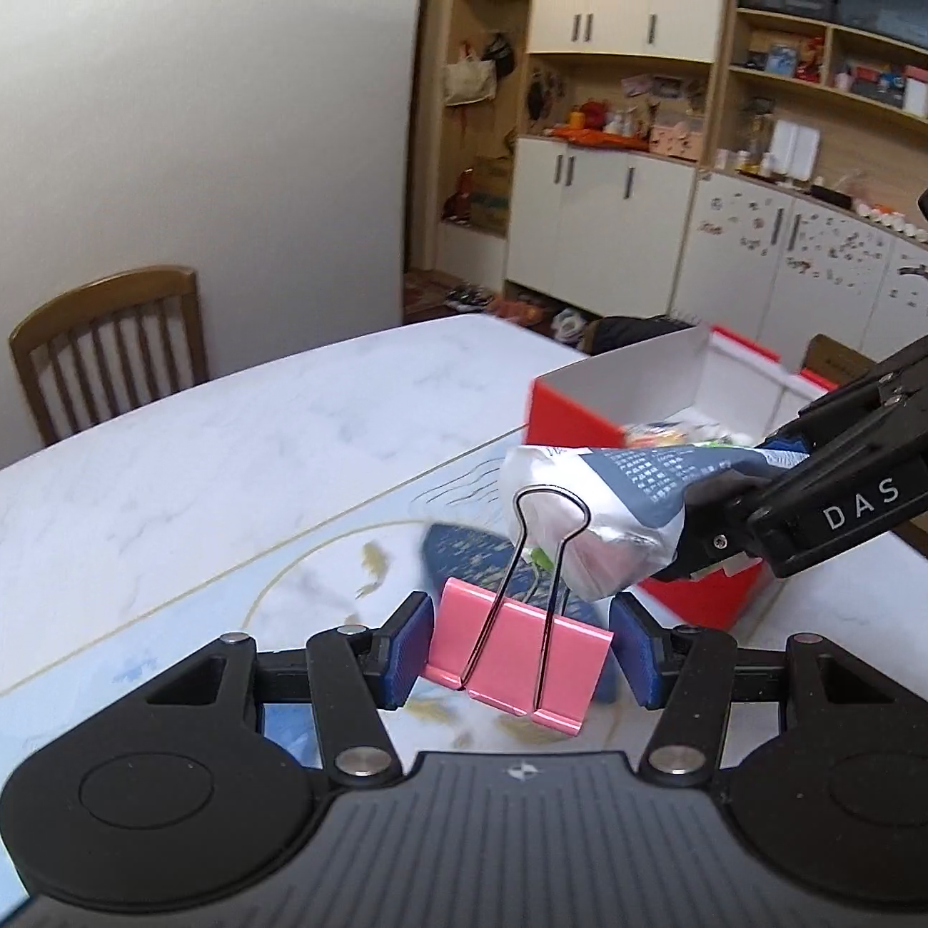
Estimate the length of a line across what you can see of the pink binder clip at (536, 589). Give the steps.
True size: about 6.3 cm
Endpoints: (494, 706), (572, 493)
Size in the image = sqrt((572 - 494)^2 + (706 - 493)^2) = 227 px
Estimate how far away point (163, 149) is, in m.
0.757
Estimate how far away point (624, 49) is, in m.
1.718
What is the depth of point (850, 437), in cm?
13.3
